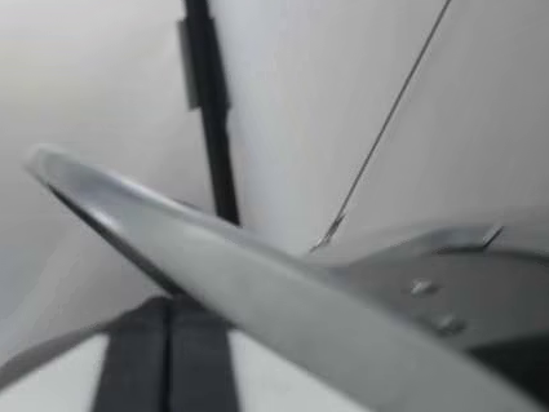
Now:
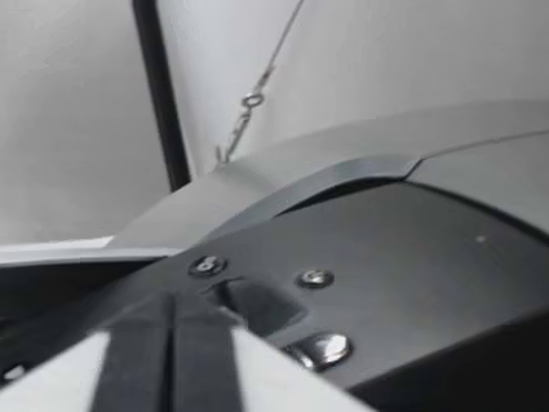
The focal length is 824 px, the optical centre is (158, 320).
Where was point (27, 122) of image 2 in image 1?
[99, 277]
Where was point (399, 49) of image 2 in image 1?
[457, 203]
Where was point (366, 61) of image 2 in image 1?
[425, 215]
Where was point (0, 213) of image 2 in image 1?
hidden
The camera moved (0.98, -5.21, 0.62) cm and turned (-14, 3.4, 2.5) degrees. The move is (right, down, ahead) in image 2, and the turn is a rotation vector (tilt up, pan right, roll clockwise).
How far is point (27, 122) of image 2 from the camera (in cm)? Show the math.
Same point in image 1: (99, 277)
Lens distortion: small
Without the rotation = (99, 277) rotated by (14, -3.4, -2.5) degrees = (39, 71)
Shift in y = 71 - 122 = -51 px
Pixels from centre = 71 - 320 = -249 px
Depth = (focal length × move down - pixels from centre × move ahead) / shift = (824 × (-5.21) - (-249) × 0.62) / (-51) = (-4293.04 - (-154.38)) / (-51) = -4138.66 / (-51) = 81.2 cm
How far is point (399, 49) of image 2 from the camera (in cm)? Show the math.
Same point in image 1: (457, 203)
Lens distortion: small
Without the rotation = (457, 203) rotated by (14, -3.4, -2.5) degrees = (411, -23)
Shift in y = -23 - 49 = -72 px
Pixels from centre = -23 - 320 = -343 px
Depth = (focal length × move down - pixels from centre × move ahead) / shift = (824 × (-5.21) - (-343) × 0.62) / (-72) = (-4293.04 - (-212.66)) / (-72) = -4080.38 / (-72) = 56.7 cm
